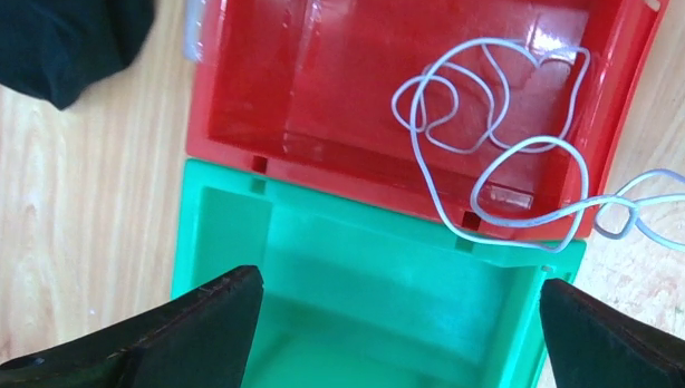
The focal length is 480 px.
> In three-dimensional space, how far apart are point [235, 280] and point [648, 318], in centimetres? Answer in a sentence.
I get 22.5 cm.
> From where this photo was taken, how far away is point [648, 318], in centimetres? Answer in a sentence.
It's about 23.9 cm away.
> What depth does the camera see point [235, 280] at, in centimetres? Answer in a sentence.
That's 13.5 cm.
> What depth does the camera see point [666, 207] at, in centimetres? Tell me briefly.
Roughly 22.8 cm from the viewpoint.
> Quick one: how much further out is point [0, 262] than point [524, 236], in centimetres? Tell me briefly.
Roughly 17.8 cm.
